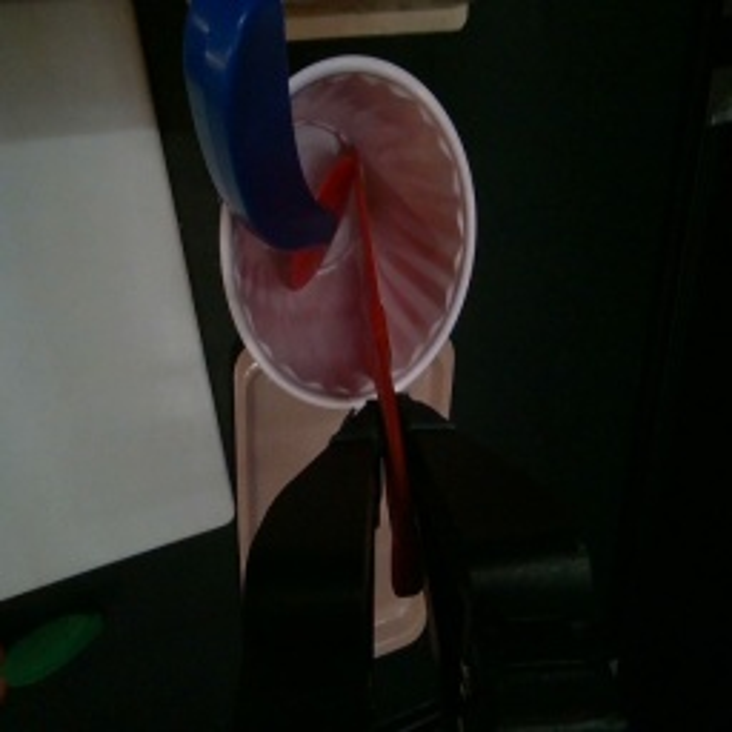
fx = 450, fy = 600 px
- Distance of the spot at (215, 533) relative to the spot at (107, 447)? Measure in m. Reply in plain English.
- The spot at (107, 447) and the spot at (215, 533) are 0.083 m apart.
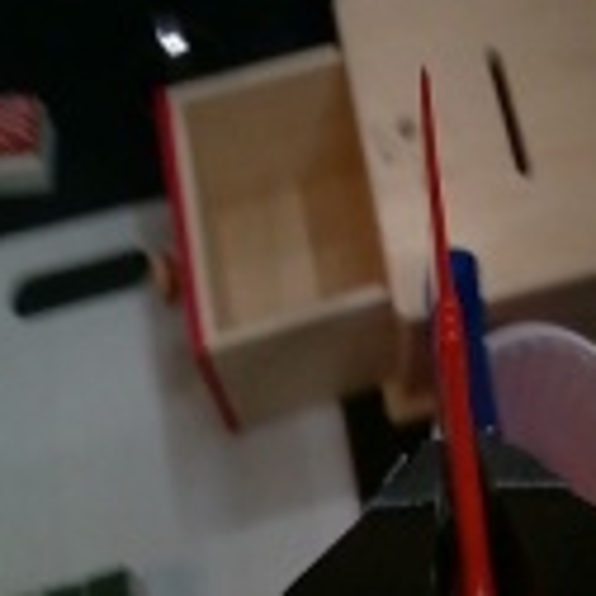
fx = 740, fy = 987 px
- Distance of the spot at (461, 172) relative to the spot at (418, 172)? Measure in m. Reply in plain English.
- The spot at (418, 172) and the spot at (461, 172) are 0.021 m apart.
